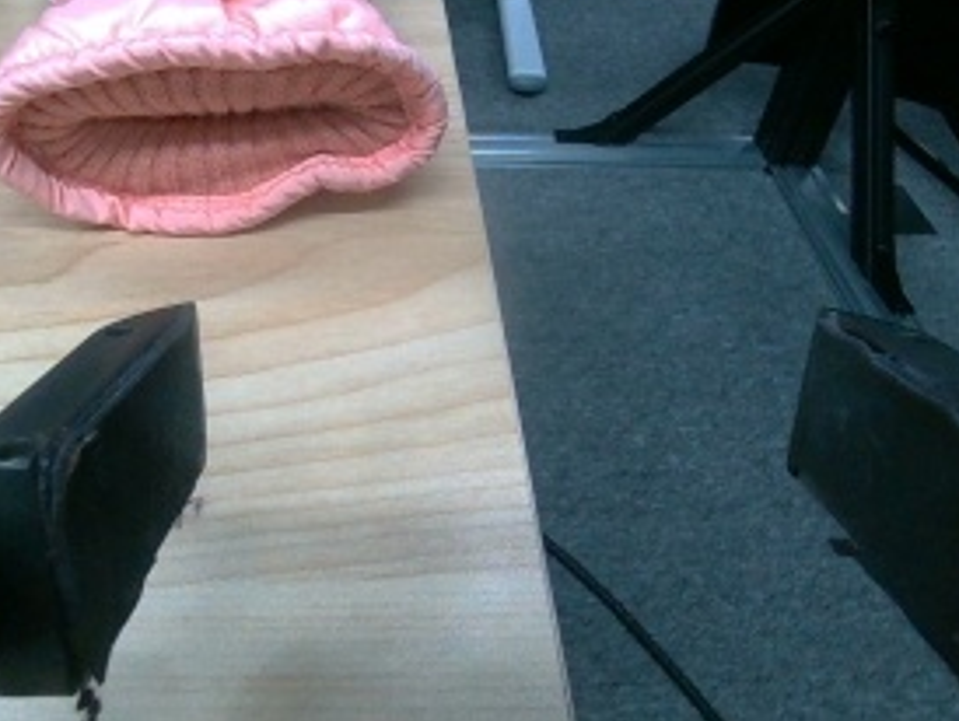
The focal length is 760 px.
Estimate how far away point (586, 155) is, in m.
1.260
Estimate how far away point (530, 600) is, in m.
0.126
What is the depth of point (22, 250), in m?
0.178
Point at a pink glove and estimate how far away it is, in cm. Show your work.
Position in the image: (208, 89)
Endpoints: (1, 64), (421, 64)
Apparent size = 421 - 1 = 420 px
True size ≈ 8.7 cm
Depth = focal length × true size / apparent size = 760 × 8.7 / 420 = 15.7 cm
